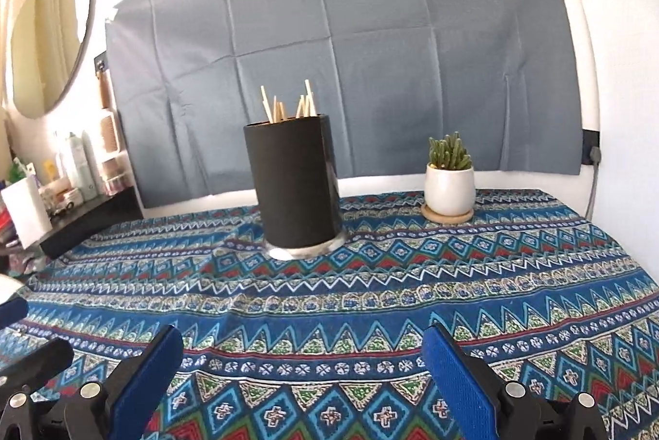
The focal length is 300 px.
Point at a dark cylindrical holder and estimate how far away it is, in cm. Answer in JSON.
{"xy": [290, 154], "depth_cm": 32.0}
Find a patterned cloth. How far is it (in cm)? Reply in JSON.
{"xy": [303, 399], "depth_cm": 18.6}
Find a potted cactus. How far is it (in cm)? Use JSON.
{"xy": [448, 191], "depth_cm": 37.2}
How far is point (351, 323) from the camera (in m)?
0.249
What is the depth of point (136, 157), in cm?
70.8
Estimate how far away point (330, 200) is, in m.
0.360
